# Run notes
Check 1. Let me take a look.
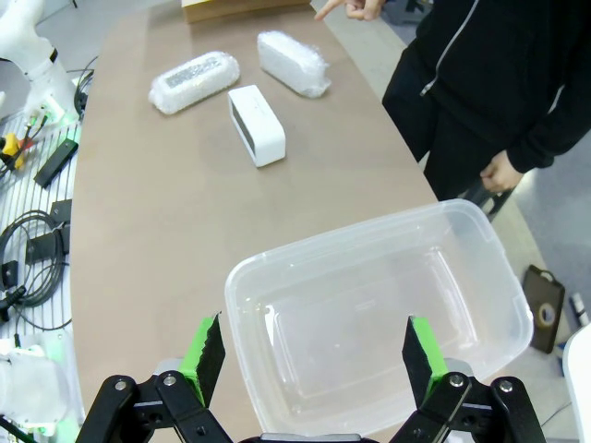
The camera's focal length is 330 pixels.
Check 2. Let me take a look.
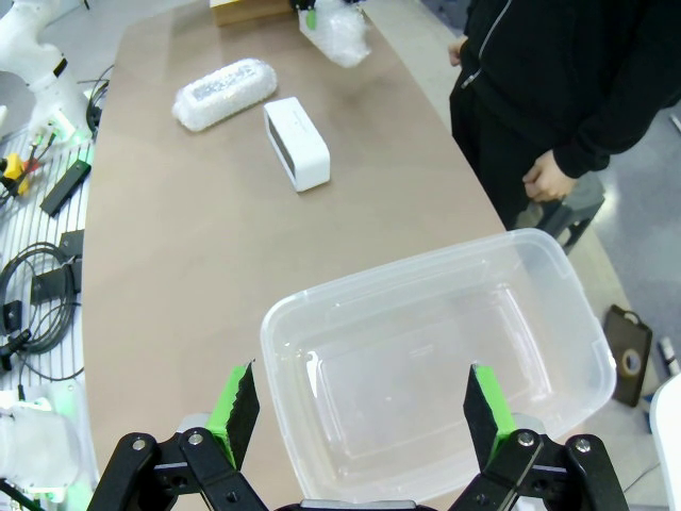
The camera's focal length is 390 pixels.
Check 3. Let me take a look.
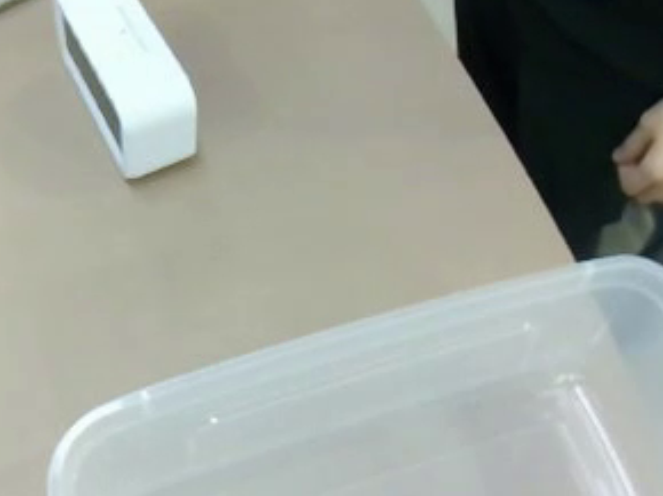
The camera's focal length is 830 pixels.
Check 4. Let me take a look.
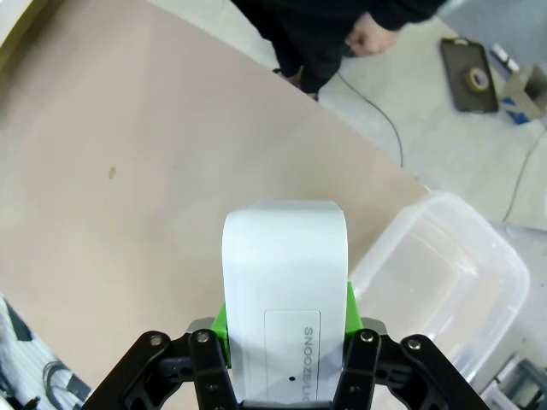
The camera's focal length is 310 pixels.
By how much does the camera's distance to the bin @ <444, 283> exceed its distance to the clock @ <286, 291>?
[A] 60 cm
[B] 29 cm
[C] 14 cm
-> B
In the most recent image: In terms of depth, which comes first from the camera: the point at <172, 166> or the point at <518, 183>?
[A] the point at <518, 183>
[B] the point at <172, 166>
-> B
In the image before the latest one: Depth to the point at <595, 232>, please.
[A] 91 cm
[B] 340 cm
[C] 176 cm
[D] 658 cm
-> A
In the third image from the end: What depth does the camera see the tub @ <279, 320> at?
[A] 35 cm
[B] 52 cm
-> A
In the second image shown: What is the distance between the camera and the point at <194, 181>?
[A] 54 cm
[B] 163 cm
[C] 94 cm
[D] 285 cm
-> A
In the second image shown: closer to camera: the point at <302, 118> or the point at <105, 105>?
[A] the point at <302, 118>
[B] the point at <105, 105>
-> A
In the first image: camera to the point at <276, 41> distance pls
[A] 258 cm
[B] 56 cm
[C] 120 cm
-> B
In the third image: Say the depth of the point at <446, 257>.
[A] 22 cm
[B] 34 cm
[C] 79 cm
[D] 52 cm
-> D
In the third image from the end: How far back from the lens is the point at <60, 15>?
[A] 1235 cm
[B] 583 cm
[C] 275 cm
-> C
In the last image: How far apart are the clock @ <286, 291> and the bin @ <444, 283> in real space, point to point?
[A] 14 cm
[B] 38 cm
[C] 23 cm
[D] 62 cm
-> B
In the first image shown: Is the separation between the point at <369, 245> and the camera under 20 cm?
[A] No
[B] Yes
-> A
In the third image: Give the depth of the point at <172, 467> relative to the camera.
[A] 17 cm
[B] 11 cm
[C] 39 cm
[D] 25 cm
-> C
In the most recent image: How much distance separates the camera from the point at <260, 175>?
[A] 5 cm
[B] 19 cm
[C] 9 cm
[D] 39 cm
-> D
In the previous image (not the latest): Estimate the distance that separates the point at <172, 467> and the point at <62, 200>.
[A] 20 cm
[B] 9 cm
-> A
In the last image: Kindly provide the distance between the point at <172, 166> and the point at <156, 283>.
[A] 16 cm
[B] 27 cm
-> A
